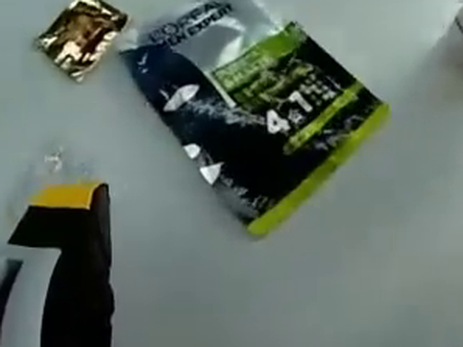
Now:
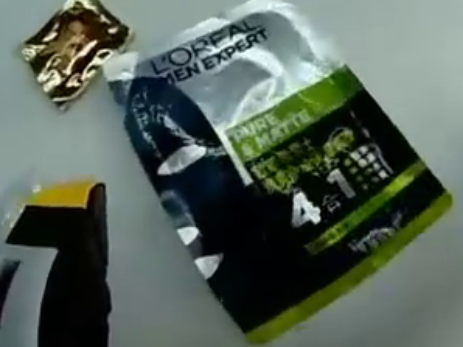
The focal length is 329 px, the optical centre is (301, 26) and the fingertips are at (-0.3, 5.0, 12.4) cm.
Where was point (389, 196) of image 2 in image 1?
[338, 108]
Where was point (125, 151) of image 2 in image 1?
[136, 100]
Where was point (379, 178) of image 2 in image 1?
[328, 96]
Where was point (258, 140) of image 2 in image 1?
[235, 77]
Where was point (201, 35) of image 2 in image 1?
[183, 13]
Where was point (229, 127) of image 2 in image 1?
[213, 70]
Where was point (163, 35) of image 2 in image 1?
[155, 15]
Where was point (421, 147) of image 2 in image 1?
[358, 73]
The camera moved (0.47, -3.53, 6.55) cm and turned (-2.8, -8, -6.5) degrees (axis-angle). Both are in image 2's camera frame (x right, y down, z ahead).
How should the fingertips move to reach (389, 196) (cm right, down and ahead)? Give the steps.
Match in image 1: (338, 108)
Lens distortion: too large to triangulate
Depth ~ 14.1 cm
Right of the camera ~ 4.2 cm
Down from the camera ~ 8.3 cm
Offset = (right, down, depth) - fingertips = (4.2, 8.3, 14.1) - (-0.3, 5.0, 12.4) = (4.5, 3.3, 1.7) cm
If I closed now, would that point be between the fingertips? no
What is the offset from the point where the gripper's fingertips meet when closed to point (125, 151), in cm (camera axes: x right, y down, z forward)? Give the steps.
Match in image 1: (136, 100)
Lens distortion: too large to triangulate
Depth ~ 13.6 cm
Right of the camera ~ -8.7 cm
Down from the camera ~ 6.1 cm
Offset = (right, down, depth) - fingertips = (-8.7, 6.1, 13.6) - (-0.3, 5.0, 12.4) = (-8.4, 1.1, 1.2) cm
If I closed now, would that point be between the fingertips? no
